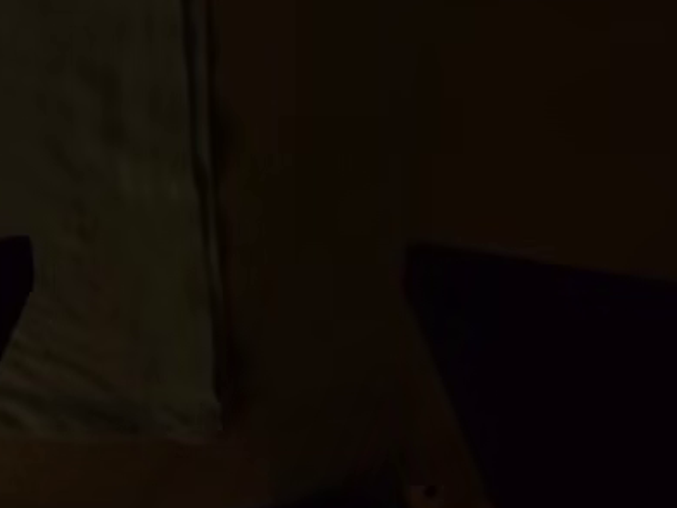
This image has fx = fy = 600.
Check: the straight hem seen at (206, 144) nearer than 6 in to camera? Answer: No
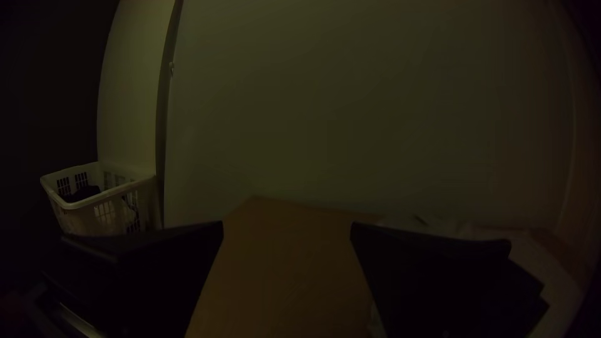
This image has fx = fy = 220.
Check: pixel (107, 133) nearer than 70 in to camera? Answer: Yes
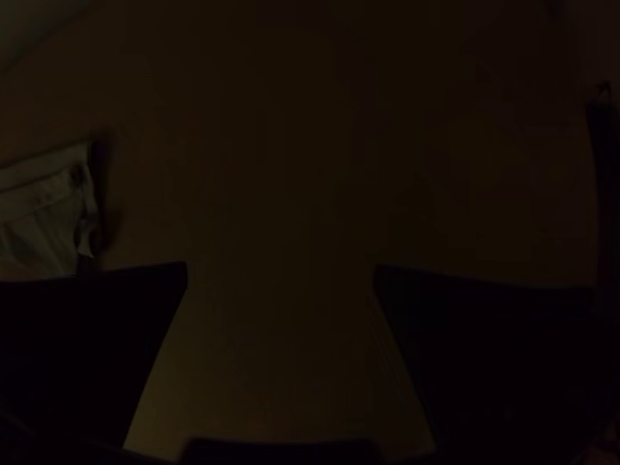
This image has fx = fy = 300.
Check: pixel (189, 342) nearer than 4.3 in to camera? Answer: No
